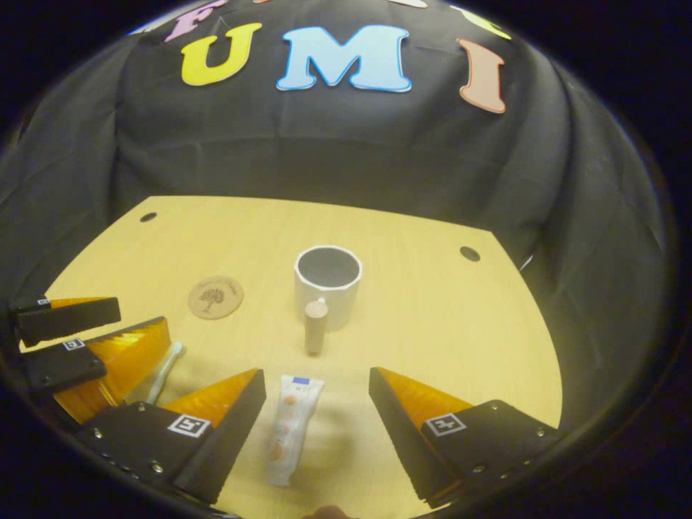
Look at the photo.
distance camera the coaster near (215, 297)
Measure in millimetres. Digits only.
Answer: 312
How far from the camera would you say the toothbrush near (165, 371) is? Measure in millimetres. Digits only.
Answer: 193
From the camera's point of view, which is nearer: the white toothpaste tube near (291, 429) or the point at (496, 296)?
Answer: white toothpaste tube near (291, 429)
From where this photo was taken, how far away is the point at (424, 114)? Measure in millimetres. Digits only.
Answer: 468
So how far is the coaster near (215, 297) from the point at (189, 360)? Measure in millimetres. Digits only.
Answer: 123
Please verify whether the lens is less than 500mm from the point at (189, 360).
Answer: Yes.
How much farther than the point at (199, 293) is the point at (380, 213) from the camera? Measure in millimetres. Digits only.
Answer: 314
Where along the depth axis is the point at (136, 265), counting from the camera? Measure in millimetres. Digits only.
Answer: 333
